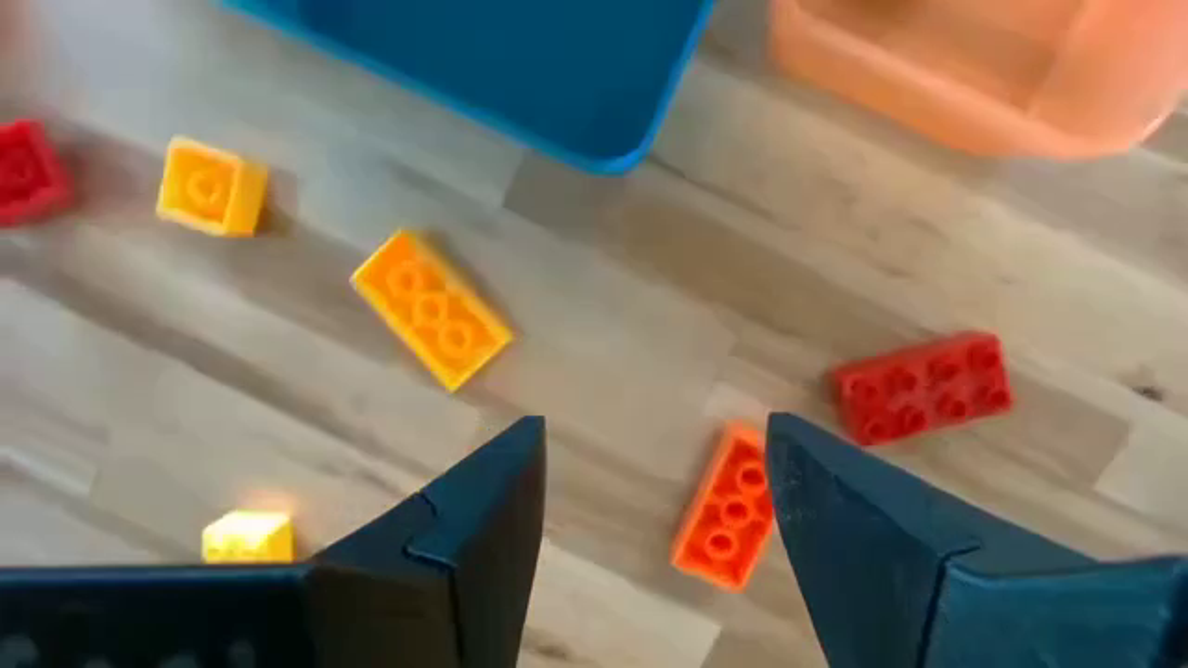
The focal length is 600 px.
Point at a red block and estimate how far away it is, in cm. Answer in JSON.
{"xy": [923, 386], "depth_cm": 24.4}
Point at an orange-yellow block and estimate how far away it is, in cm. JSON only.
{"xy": [431, 308], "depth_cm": 25.4}
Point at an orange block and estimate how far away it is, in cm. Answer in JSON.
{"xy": [730, 505], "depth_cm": 25.5}
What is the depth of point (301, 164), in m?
0.273
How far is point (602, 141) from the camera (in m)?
0.260
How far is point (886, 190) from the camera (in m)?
0.256
